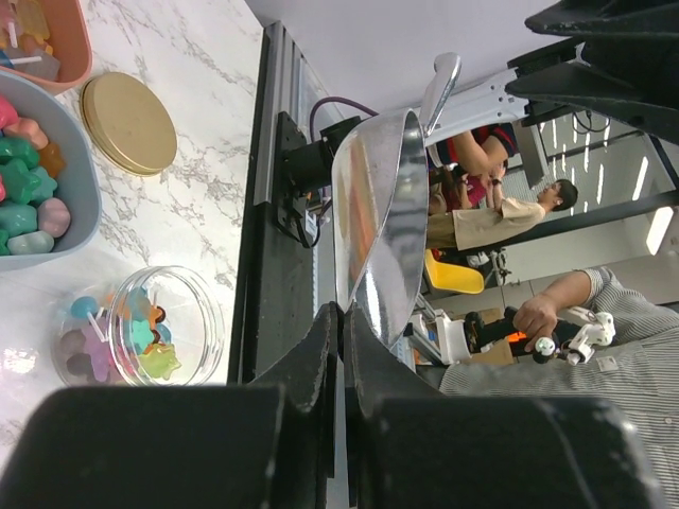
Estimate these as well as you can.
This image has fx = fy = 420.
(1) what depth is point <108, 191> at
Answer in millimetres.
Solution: 312 mm
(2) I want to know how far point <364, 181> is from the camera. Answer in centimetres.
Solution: 15 cm
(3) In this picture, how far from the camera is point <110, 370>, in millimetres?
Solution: 245 mm
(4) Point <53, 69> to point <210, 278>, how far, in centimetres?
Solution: 20 cm
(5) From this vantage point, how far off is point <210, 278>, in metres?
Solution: 0.39 m
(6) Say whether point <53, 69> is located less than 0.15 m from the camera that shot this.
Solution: no
